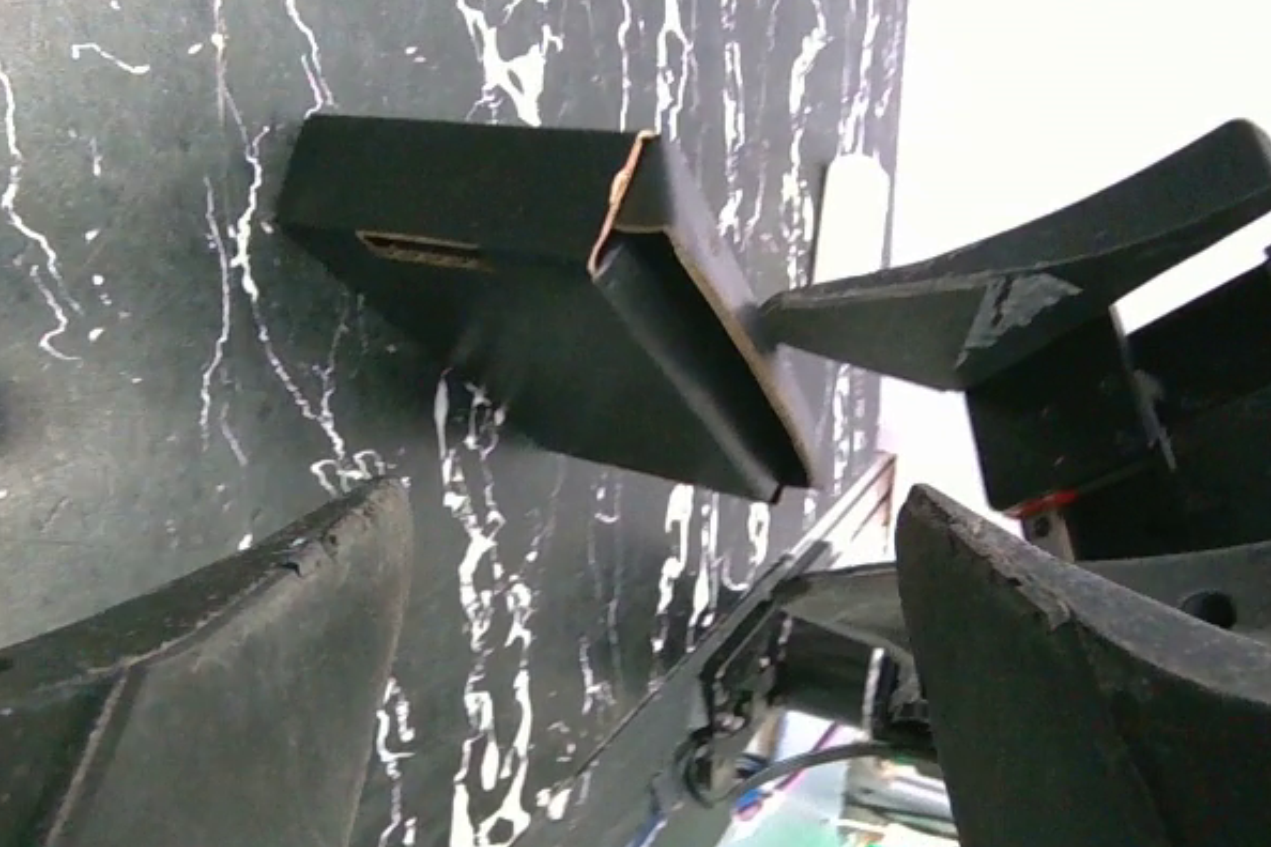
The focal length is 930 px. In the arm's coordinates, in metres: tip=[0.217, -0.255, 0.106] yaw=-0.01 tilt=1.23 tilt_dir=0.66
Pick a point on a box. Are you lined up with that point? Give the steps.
Box: pixel (523, 268)
Spot straight below the gripper: (235, 423)
Gap right in the image ~ 0.013 m
Gap up in the image ~ 0.033 m
Image right, in the arm's axes = (cos(yaw), sin(yaw)) = (cos(-0.01), sin(-0.01)) = (1.000, -0.010)
Image up, in the arm's axes = (-sin(yaw), cos(yaw)) = (0.010, 1.000)
Move = gap right * image right + gap up * image up = 0.013 * (1.000, -0.010) + 0.033 * (0.010, 1.000) = (0.013, 0.033) m
New position = tip + move = (0.217, -0.255) + (0.013, 0.033) = (0.230, -0.222) m
Distance to move = sqrt(0.013**2 + 0.033**2) = 0.035 m
Lined up (within 0.02 m)? 0.035 >= 0.02, so no
